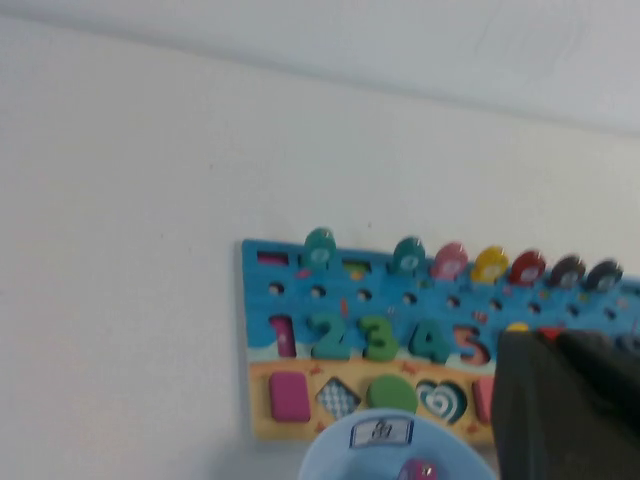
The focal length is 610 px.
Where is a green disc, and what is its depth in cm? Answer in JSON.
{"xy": [390, 390], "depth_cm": 39.5}
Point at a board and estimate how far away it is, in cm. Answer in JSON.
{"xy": [354, 330], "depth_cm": 43.1}
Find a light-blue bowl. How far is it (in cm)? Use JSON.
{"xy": [367, 445], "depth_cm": 34.8}
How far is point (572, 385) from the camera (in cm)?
9.2
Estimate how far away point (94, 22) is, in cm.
65.0
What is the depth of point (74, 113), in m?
0.538
